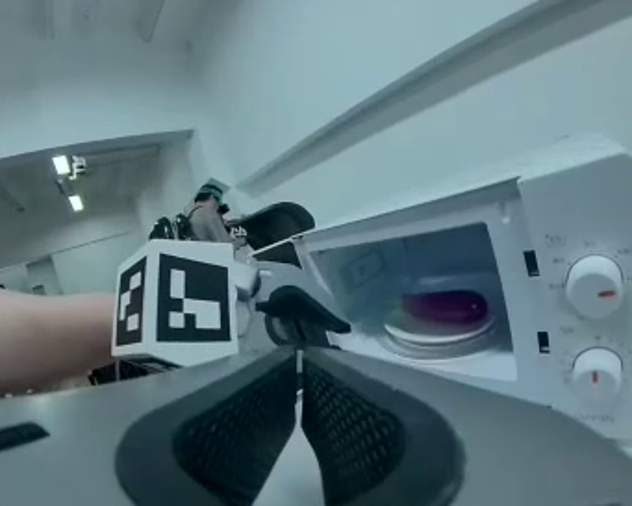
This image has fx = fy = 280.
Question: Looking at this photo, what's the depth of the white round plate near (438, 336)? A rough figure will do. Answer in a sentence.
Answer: The white round plate near (438, 336) has a depth from the camera of 0.4 meters.

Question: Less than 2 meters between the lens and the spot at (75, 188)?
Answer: No

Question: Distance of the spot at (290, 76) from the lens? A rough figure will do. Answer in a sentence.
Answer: The camera sees the spot at (290, 76) at a depth of 1.6 meters.

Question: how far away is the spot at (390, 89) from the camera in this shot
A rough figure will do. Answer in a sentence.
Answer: The spot at (390, 89) has a depth from the camera of 1.2 meters.

